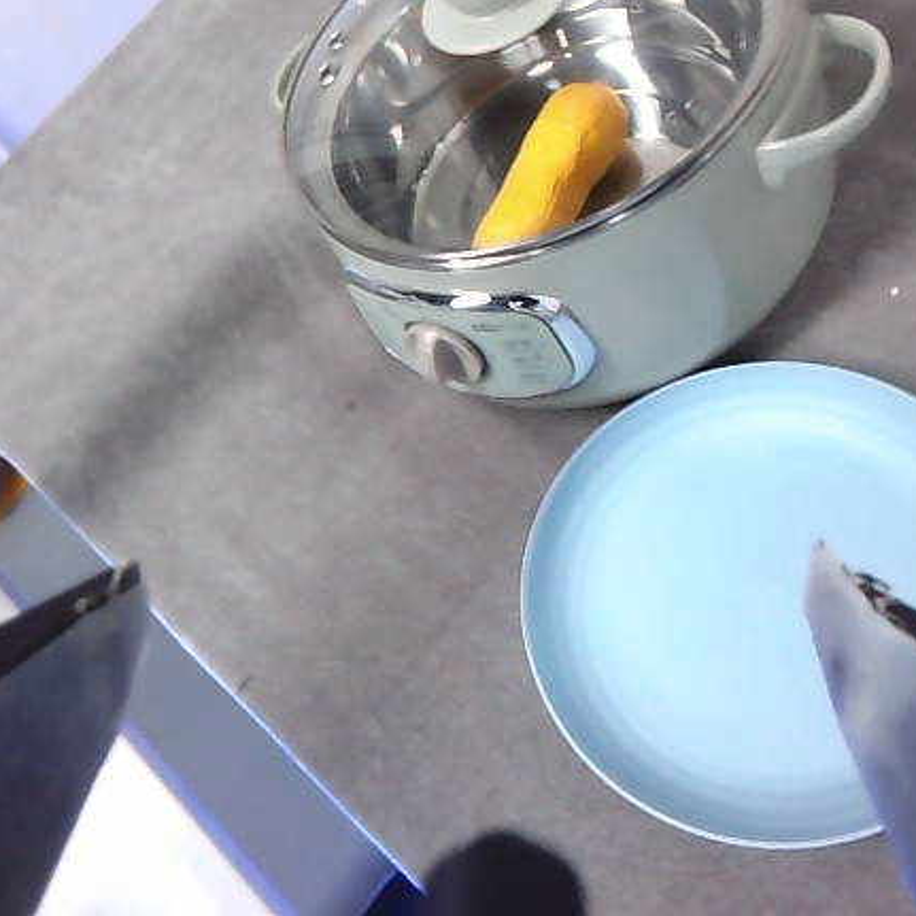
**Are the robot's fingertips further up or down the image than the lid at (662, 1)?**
Down

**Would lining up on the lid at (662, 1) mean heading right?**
Yes

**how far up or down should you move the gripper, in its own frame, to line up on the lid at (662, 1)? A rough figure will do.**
Up by 9 cm

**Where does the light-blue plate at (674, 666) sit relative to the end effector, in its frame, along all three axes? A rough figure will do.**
Right by 8 cm, then down by 17 cm, then forward by 22 cm

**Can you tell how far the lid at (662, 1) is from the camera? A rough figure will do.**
48 cm

